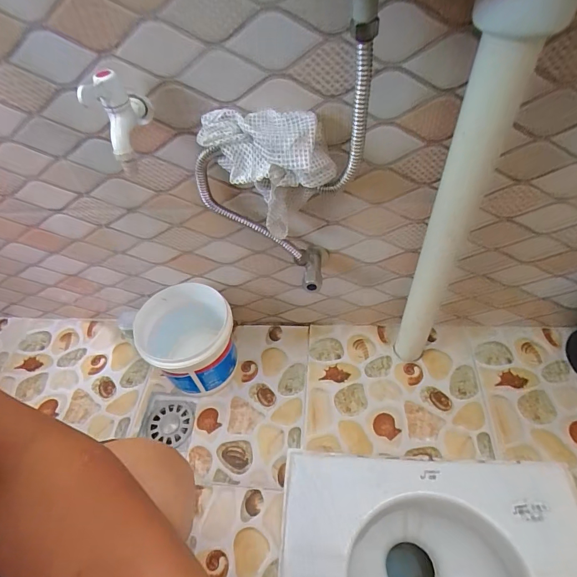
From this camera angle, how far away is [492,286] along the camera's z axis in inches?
25.78

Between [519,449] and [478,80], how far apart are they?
0.535 m

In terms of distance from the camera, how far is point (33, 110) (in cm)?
47.4

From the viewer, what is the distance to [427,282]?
56.7cm

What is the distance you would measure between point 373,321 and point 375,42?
1.637 feet

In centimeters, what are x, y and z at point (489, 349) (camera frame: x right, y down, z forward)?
(36.7, 11.1, 70.3)

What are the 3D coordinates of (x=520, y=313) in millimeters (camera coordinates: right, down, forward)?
(423, 45, 701)

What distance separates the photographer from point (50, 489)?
245 millimetres

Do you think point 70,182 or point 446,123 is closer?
point 446,123

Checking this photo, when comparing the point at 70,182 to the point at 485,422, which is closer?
the point at 70,182

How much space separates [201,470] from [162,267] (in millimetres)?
342

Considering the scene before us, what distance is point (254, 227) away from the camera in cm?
55.0

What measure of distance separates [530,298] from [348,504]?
1.508 ft

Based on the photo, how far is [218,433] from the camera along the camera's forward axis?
0.651 meters

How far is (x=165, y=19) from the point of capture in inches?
15.42

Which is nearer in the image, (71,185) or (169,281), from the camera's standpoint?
(71,185)

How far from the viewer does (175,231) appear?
60.7 cm

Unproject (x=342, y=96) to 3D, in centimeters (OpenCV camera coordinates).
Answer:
(6.0, -21.5, 43.2)

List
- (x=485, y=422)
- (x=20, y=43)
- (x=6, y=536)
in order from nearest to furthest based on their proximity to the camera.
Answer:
(x=6, y=536) < (x=20, y=43) < (x=485, y=422)

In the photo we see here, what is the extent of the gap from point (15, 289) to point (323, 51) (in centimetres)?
73.2

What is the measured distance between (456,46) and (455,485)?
1.884 feet

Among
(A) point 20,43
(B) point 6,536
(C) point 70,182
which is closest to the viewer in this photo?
(B) point 6,536

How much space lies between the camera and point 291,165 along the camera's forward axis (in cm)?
42.9
